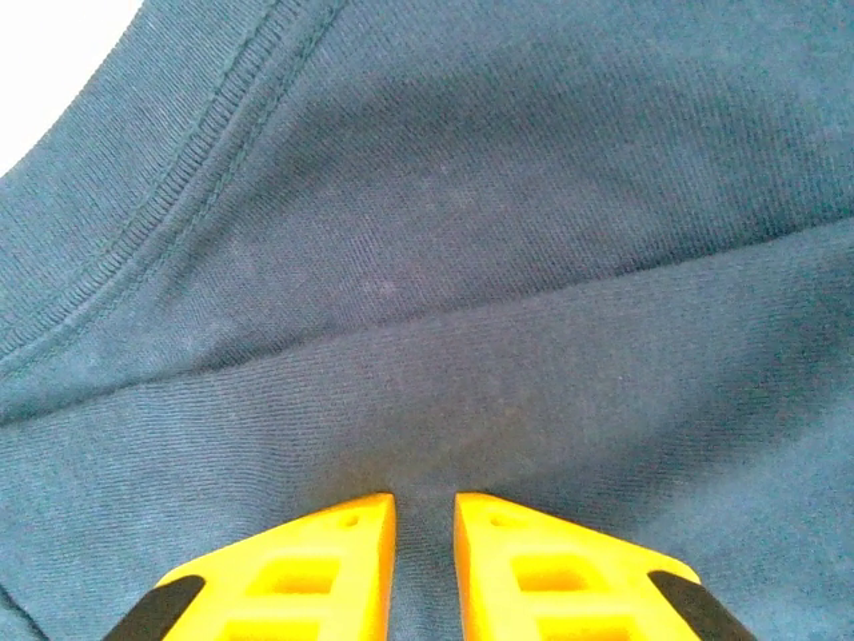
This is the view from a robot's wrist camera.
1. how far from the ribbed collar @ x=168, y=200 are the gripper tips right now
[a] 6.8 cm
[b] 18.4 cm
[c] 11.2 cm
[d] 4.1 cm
a
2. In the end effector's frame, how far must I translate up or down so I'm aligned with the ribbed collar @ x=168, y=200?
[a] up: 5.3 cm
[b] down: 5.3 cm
a
